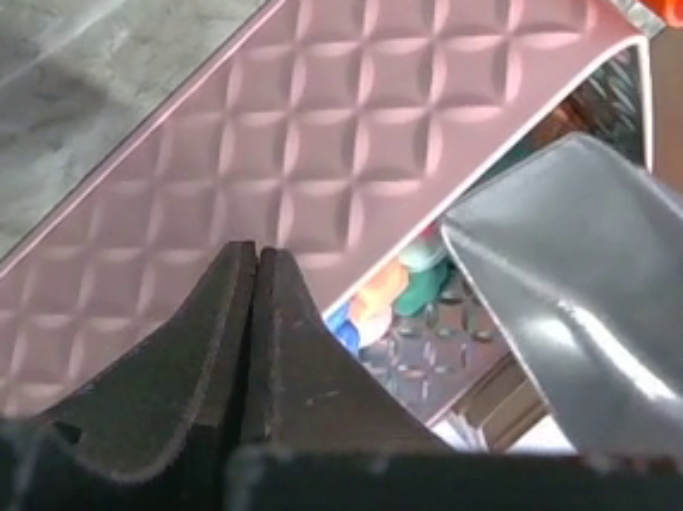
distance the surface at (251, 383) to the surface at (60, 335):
88 mm.
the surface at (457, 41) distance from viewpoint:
156 mm.
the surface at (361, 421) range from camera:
83 mm.
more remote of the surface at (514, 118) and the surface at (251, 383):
The surface at (514, 118).
